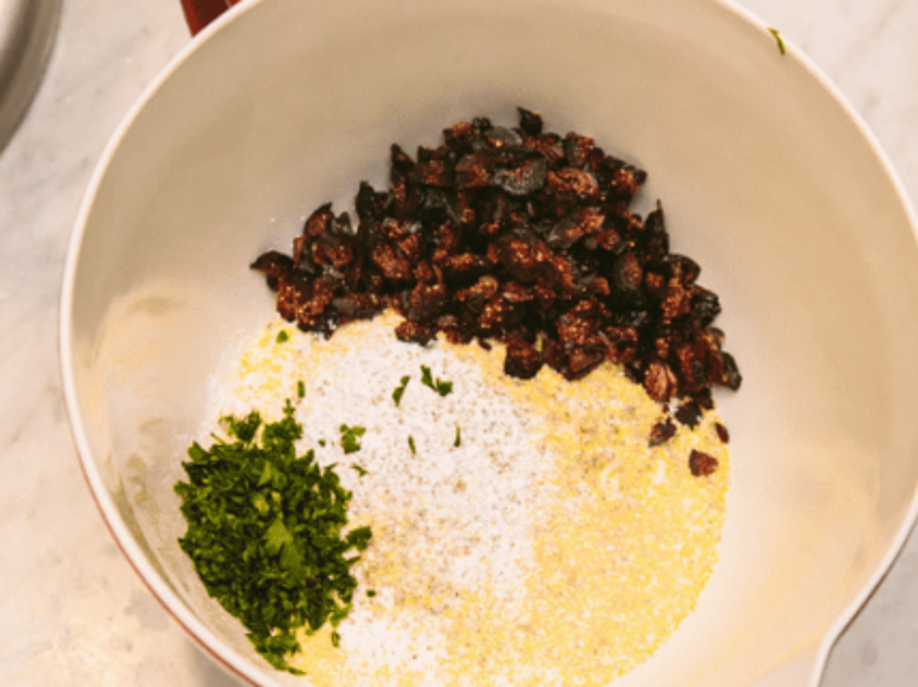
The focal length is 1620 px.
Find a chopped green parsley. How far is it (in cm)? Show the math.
Pixel: (270, 533)
Edge pixels: (230, 416), (298, 673)
Apparent size = sqrt((298 - 230)**2 + (673 - 416)**2) = 266 px
True size ~ 7.8 cm
Distance = focal length * true size / apparent size = 1620 * 7.8 / 266 = 47.5 cm
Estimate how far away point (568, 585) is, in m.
0.492
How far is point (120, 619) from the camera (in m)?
0.498
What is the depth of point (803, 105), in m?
0.458
